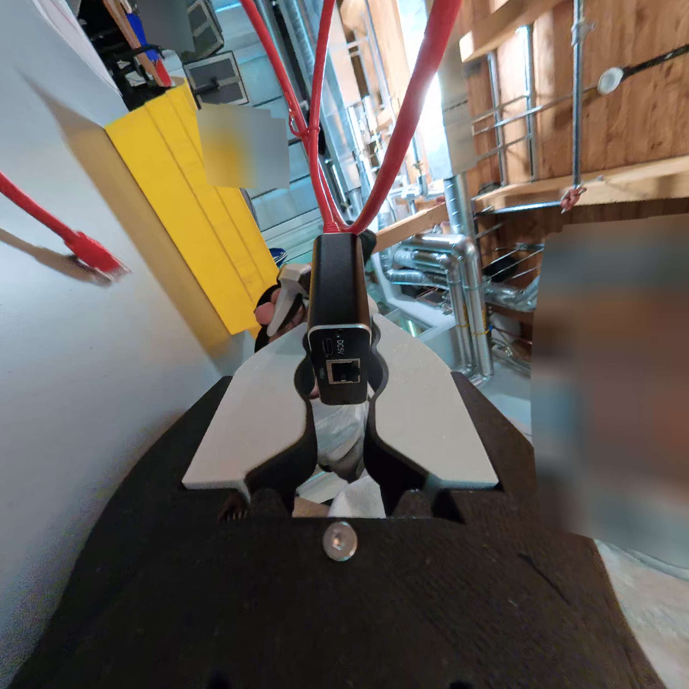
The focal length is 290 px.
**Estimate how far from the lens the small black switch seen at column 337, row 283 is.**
That's 10.9 cm.

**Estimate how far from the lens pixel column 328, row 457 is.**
That's 42.9 cm.

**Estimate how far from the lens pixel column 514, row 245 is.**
That's 329.1 cm.

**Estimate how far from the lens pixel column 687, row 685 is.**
That's 18.0 cm.

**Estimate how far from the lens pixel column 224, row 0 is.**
That's 476.3 cm.

